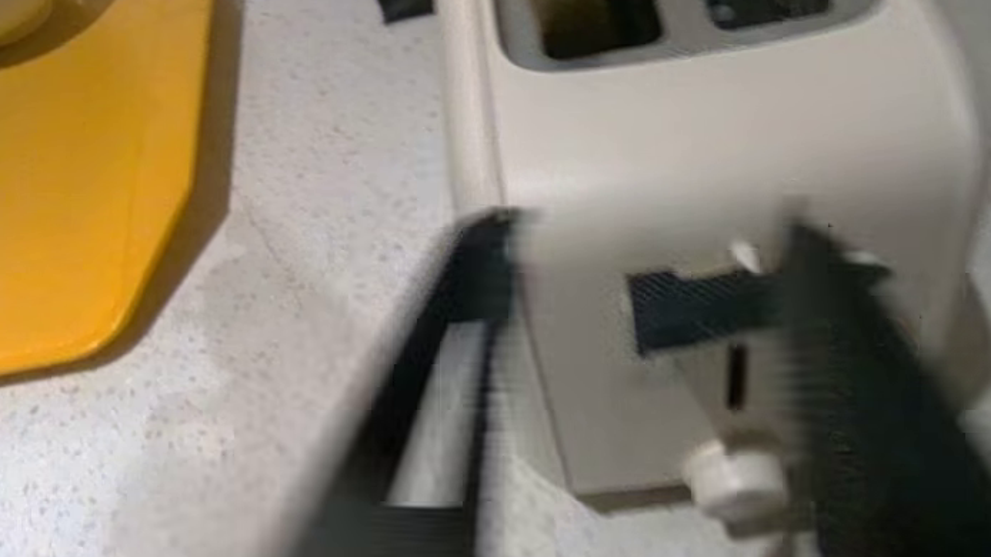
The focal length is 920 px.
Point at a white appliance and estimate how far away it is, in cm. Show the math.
Location: (791, 103)
Edge pixels: (452, 157), (977, 107)
Apparent size = √((977 - 452)² + (157 - 107)²) = 527 px
Physical size ≈ 11.9 cm
Depth = focal length × physical size / apparent size = 920 × 11.9 / 527 = 20.8 cm
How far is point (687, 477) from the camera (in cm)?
29.0
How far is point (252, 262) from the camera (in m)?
0.408
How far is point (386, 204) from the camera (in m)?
0.418
